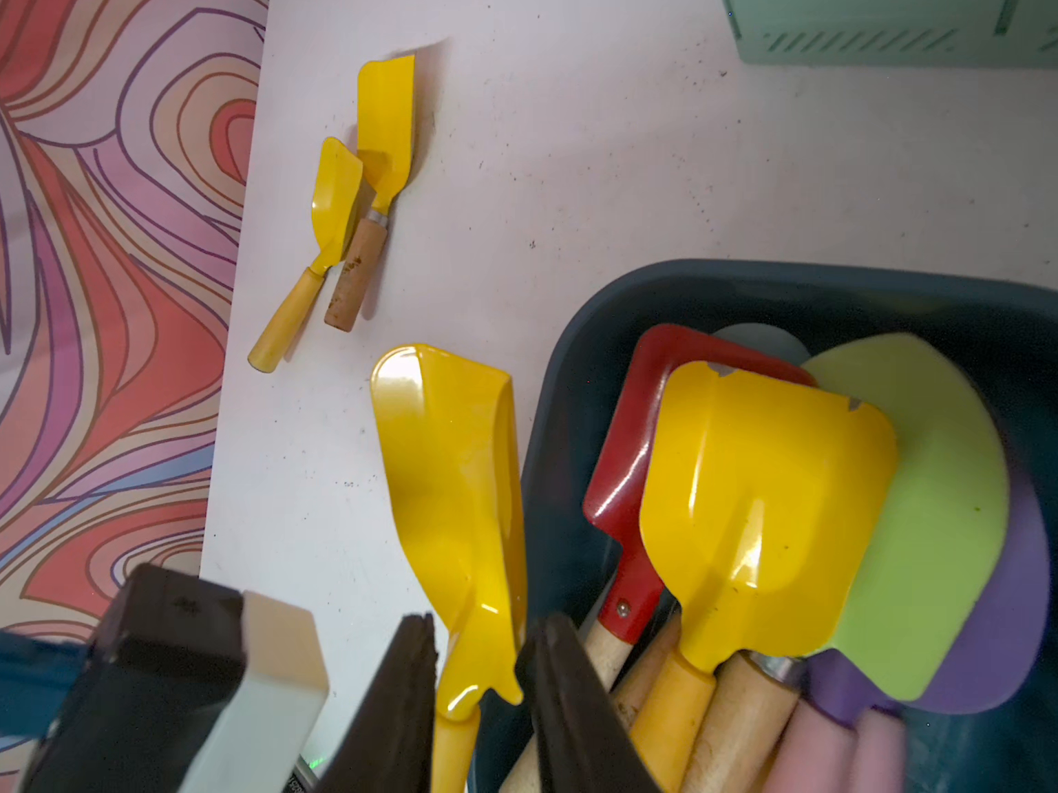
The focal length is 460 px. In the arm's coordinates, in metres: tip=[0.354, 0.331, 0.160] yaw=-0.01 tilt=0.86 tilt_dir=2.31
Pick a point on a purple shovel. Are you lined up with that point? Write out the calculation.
Purple shovel: pixel (829, 760)
Spot straight below the gripper: (663, 554)
Gap right in the picture ≈ 0.047 m
Gap up in the picture ≈ -0.056 m
Picture right, in the arm's axes = (cos(yaw), sin(yaw)) = (cos(-0.01), sin(-0.01)) = (1.000, -0.010)
Picture up, in the arm's axes = (-sin(yaw), cos(yaw)) = (0.010, 1.000)
Move = gap right × picture right + gap up × picture up = 0.047 × (1.000, -0.010) + (-0.056) × (0.010, 1.000) = (0.046, -0.056) m
Target = tip + move = (0.354, 0.331) + (0.046, -0.056) = (0.400, 0.275) m
Length of the move = √(0.046² + (-0.056)²) = 0.072 m
Lined up (within 0.02 m)? 0.072 ≥ 0.02, so no
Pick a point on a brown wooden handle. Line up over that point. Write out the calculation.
Brown wooden handle: pixel (371, 235)
Spot straight below the gripper: (663, 554)
Gap right in the picture ≈ -0.220 m
Gap up in the picture ≈ 0.183 m
Picture right, in the arm's axes = (cos(yaw), sin(yaw)) = (cos(-0.01), sin(-0.01)) = (1.000, -0.010)
Picture up, in the arm's axes = (-sin(yaw), cos(yaw)) = (0.010, 1.000)
Move = gap right × picture right + gap up × picture up = -0.220 × (1.000, -0.010) + 0.183 × (0.010, 1.000) = (-0.218, 0.185) m
Target = tip + move = (0.354, 0.331) + (-0.218, 0.185) = (0.136, 0.516) m
Length of the move = √((-0.218)² + 0.185²) = 0.286 m
Lined up before moving (within 0.02 m)? 0.286 ≥ 0.02, so no
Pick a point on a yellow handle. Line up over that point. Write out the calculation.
Yellow handle: pixel (274, 341)
Spot straight below the gripper: (663, 554)
Gap right in the picture ≈ -0.349 m
Gap up in the picture ≈ 0.122 m
Picture right, in the arm's axes = (cos(yaw), sin(yaw)) = (cos(-0.01), sin(-0.01)) = (1.000, -0.010)
Picture up, in the arm's axes = (-sin(yaw), cos(yaw)) = (0.010, 1.000)
Move = gap right × picture right + gap up × picture up = -0.349 × (1.000, -0.010) + 0.122 × (0.010, 1.000) = (-0.348, 0.125) m
Target = tip + move = (0.354, 0.331) + (-0.348, 0.125) = (0.006, 0.456) m
Length of the move = √((-0.348)² + 0.125²) = 0.370 m
Lined up before moving (within 0.02 m)? 0.370 ≥ 0.02, so no
